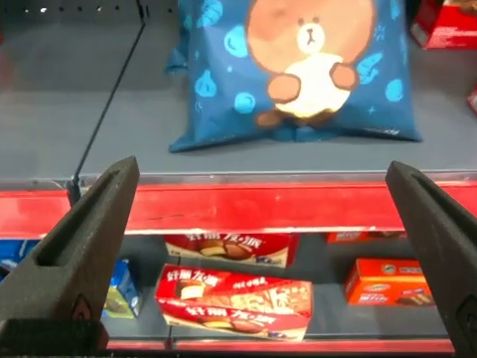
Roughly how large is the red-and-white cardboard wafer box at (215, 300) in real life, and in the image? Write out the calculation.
Real size ≈ 23.6 cm
Endpoints: (155, 293), (311, 313)
Size in the image = sqrt((311 - 155)^2 + (313 - 293)^2) = 157 px
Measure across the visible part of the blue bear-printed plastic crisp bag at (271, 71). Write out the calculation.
Real size ≈ 15.9 cm
Endpoints: (188, 75), (408, 65)
Size in the image = sqrt((408 - 188)^2 + (75 - 65)^2) = 220 px
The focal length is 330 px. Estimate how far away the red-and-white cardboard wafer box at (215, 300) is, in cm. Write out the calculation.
Distance = focal length * real size / size in the image = 330 * 23.6 / 157 = 49.6 cm
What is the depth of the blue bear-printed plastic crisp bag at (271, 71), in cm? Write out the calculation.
Distance = focal length * real size / size in the image = 330 * 15.9 / 220 = 23.9 cm
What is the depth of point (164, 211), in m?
0.249
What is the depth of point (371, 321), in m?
0.564
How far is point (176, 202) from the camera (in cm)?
24.7
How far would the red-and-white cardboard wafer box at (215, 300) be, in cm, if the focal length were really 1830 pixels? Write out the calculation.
Distance = focal length * real size / size in the image = 1830 * 23.6 / 157 = 275.1 cm
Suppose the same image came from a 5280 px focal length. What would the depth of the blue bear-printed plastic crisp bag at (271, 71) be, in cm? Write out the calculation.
Distance = focal length * real size / size in the image = 5280 * 15.9 / 220 = 381.6 cm
